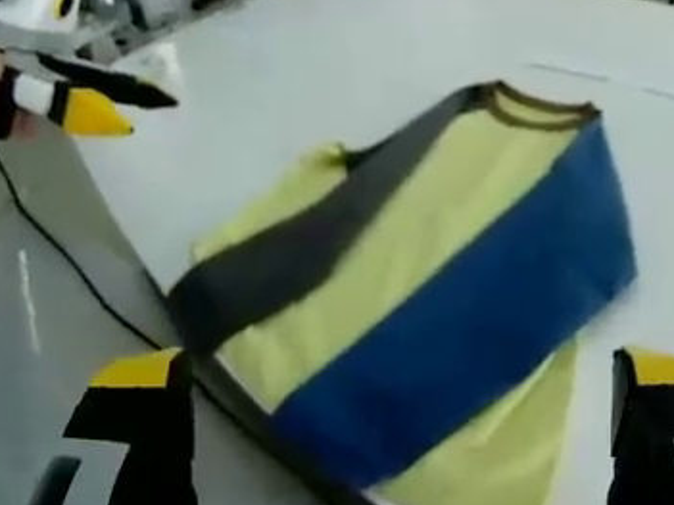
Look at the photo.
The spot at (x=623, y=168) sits 32.2 cm from the camera.
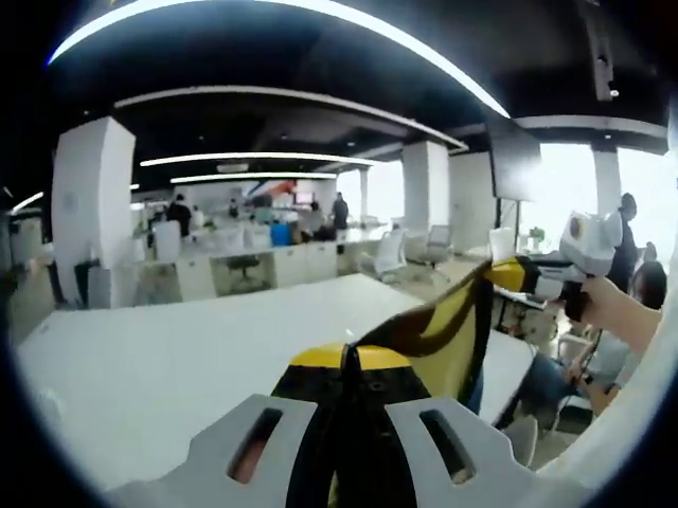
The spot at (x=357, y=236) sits 346.5 cm from the camera.
